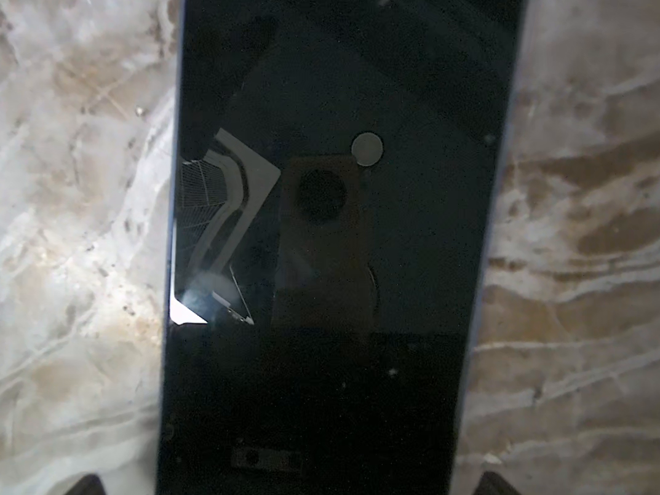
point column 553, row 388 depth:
106 millimetres
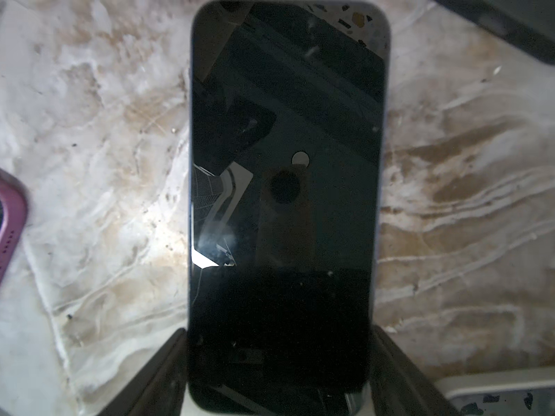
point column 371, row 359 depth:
89 millimetres
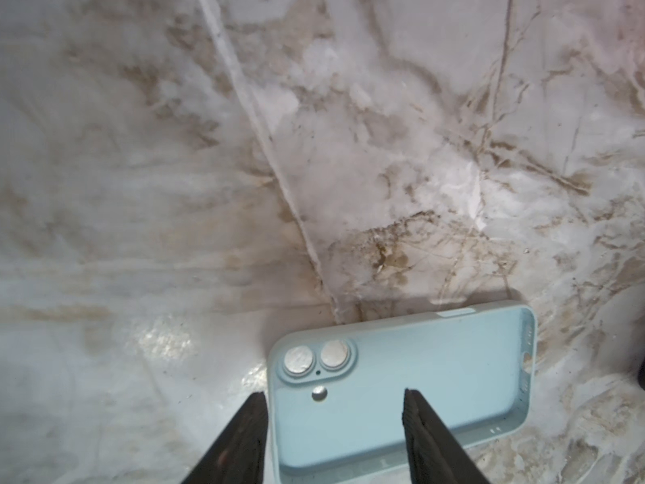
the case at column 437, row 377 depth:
147 millimetres
